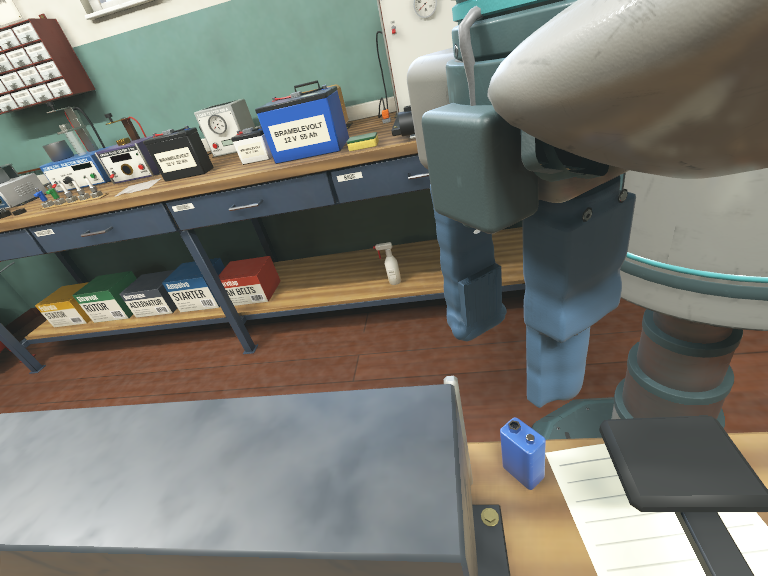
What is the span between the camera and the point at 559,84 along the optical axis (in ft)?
0.244

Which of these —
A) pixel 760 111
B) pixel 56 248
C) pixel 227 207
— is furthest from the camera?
pixel 56 248

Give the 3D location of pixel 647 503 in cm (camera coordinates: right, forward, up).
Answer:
(12.7, 18.5, -10.4)

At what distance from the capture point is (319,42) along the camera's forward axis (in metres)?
1.592

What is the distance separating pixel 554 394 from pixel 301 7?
1.832 m

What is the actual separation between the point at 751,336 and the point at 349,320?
153.7cm

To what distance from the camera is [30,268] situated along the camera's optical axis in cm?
245.8

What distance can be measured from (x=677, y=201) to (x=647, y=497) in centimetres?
31.1

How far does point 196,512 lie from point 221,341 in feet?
6.327

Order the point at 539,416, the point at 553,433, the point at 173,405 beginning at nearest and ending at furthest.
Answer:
1. the point at 173,405
2. the point at 553,433
3. the point at 539,416

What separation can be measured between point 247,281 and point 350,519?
170.5 cm

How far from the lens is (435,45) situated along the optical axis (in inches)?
54.54

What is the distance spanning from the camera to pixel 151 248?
2273 millimetres

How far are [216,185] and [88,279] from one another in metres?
1.765

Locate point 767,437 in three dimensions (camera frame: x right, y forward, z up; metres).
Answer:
(0.269, 0.268, -0.105)

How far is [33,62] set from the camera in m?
1.619

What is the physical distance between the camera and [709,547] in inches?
6.81

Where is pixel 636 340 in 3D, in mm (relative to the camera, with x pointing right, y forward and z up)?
(926, 1402, -192)

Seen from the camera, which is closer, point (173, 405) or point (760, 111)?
point (760, 111)

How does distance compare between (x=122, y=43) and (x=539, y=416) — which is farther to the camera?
(x=122, y=43)

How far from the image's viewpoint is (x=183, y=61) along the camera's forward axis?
1.684m

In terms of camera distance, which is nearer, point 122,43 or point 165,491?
point 165,491

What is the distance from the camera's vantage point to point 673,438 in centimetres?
20.5
